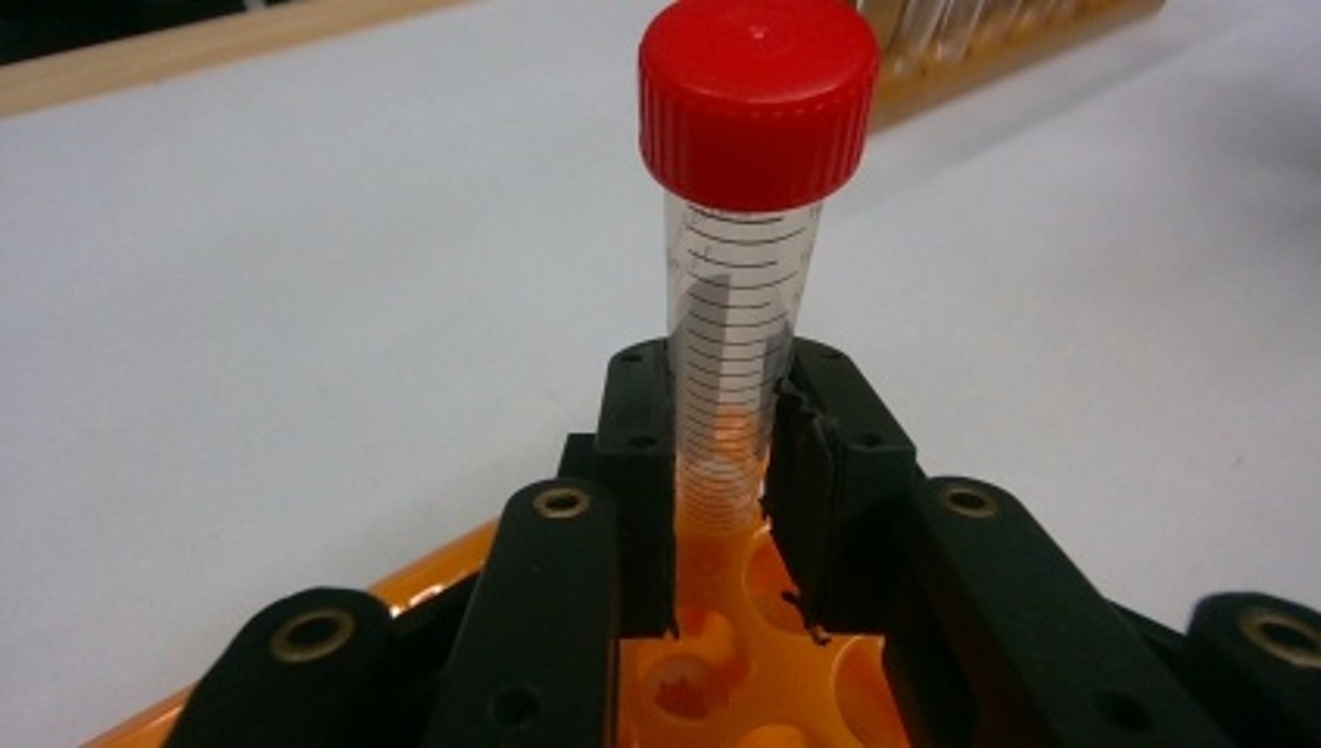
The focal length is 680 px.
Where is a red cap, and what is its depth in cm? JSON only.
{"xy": [755, 67], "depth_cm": 6.0}
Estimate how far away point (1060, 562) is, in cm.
6.2
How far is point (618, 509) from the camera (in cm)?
7.7
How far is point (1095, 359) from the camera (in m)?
0.213
